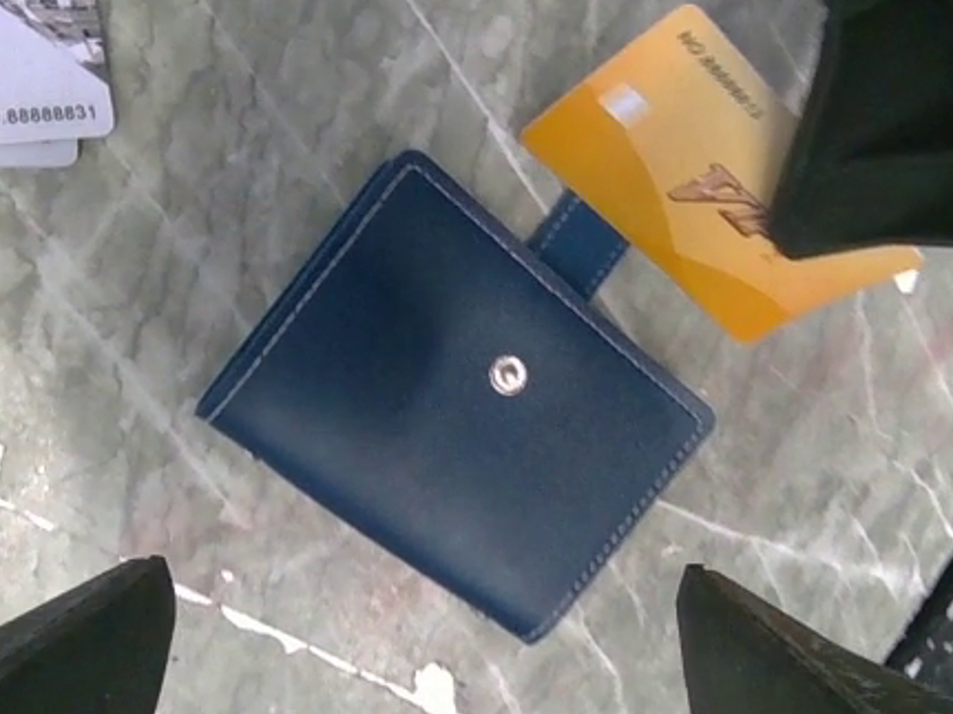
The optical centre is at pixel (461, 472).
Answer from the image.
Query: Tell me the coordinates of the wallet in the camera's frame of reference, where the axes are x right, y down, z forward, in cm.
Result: (-0.6, -2.0, 22.3)
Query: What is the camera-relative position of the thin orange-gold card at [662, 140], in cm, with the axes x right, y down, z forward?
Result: (4.4, -7.3, 21.1)
